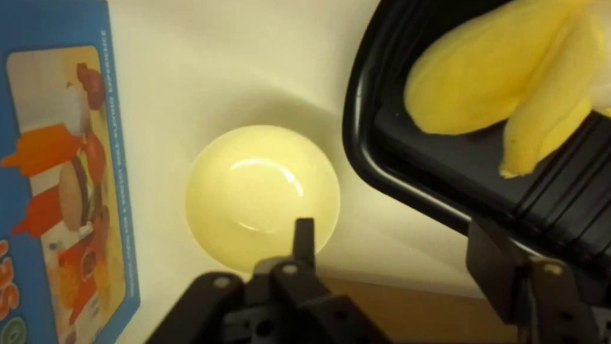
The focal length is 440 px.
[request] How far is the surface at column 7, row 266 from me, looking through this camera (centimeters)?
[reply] 18.3 centimeters from the camera.
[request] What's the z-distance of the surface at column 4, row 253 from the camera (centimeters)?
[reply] It's 18.1 centimeters away.
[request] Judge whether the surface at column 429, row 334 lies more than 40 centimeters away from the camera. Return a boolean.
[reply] False
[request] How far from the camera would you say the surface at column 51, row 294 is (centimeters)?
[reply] Estimated at 21.4 centimeters.
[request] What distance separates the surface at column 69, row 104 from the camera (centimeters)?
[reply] I'd say 22.0 centimeters.
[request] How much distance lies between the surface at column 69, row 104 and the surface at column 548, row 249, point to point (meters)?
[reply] ~0.268 meters
